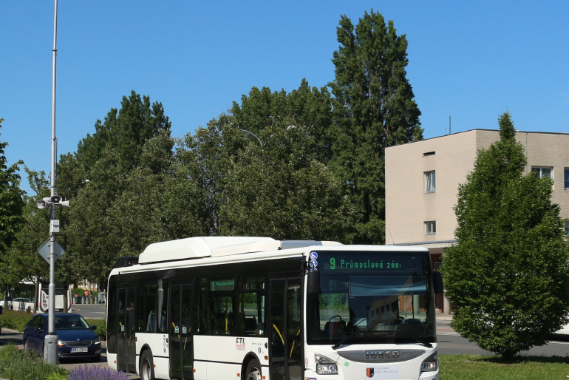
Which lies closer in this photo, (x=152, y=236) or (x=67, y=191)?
(x=152, y=236)

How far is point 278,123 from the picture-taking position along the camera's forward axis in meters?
39.9

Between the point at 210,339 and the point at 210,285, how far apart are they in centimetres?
104

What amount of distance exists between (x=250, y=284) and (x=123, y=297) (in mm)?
6583

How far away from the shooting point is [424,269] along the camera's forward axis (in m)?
15.8

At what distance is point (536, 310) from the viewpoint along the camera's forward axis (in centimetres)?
2515

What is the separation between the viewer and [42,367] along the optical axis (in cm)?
2065

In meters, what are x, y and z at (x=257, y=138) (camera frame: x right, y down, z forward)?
(-1.23, -2.32, 42.61)

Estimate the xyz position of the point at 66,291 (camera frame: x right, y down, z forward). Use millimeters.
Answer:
(-15692, 7319, 66903)

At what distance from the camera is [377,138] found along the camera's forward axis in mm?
74489

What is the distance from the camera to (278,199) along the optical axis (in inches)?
1430

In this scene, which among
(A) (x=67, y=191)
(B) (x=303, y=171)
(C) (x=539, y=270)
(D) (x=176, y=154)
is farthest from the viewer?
(A) (x=67, y=191)

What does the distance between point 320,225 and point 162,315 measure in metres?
16.9

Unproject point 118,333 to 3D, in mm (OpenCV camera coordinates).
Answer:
(-4042, 3501, 22617)

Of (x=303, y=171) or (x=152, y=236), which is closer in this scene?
(x=303, y=171)

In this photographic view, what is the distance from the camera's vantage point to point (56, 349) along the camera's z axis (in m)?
23.4

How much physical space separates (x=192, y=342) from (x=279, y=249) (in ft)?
10.0

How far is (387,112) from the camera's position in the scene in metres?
74.4

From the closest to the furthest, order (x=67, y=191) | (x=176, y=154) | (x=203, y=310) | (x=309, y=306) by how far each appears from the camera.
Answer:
(x=309, y=306) → (x=203, y=310) → (x=176, y=154) → (x=67, y=191)

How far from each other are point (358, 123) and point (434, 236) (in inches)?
557

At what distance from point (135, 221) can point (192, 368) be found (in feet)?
99.7

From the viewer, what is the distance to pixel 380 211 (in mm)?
76152

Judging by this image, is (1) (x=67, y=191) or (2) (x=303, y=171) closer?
(2) (x=303, y=171)
